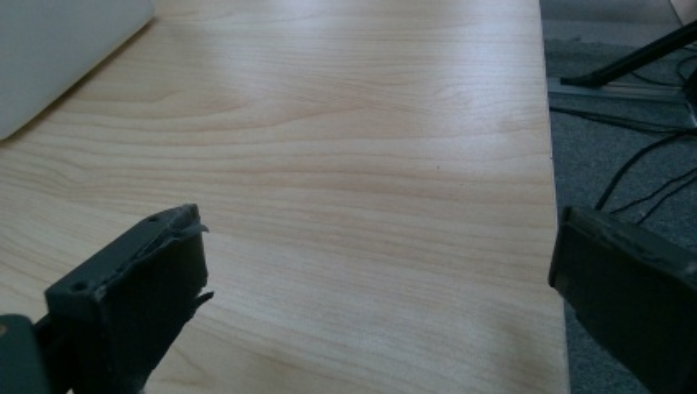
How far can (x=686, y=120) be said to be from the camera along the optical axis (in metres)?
1.212

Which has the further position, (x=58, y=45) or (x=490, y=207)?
(x=58, y=45)

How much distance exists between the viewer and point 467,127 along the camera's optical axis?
164 millimetres

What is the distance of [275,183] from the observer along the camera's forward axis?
153 mm

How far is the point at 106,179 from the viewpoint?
16.5 cm

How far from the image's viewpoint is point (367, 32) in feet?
0.752

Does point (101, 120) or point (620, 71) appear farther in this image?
point (620, 71)

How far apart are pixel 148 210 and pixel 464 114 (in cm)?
14.8

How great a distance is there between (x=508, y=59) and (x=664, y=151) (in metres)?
1.324

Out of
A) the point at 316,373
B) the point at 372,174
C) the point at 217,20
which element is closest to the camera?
the point at 316,373

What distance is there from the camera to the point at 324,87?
194 mm

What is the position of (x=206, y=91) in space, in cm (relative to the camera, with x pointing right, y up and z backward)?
(-8.1, 6.0, -20.3)

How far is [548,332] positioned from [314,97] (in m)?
0.147

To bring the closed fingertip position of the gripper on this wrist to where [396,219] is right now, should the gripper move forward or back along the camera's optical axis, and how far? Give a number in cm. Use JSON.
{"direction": "forward", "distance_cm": 2.3}

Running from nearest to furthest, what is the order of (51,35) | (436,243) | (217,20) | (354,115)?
(436,243) < (354,115) < (51,35) < (217,20)

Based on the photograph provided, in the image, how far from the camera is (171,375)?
0.107 m

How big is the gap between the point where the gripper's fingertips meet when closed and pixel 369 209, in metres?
0.027

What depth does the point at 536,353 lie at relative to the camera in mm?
101

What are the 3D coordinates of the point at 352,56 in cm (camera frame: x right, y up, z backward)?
(0.3, 8.3, -21.2)

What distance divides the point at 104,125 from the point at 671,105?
1697 mm

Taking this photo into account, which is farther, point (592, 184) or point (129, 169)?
point (592, 184)

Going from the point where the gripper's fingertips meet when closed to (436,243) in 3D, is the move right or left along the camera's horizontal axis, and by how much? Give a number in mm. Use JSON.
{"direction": "right", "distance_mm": 23}

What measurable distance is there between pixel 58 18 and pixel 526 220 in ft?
0.860

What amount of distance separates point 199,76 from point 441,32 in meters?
0.150

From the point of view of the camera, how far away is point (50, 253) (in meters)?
0.141

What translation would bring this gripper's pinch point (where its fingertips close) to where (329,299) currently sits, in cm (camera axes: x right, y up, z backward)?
(-1.5, -2.7, -0.5)

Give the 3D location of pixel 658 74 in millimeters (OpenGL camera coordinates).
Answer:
(1203, 473, -1376)
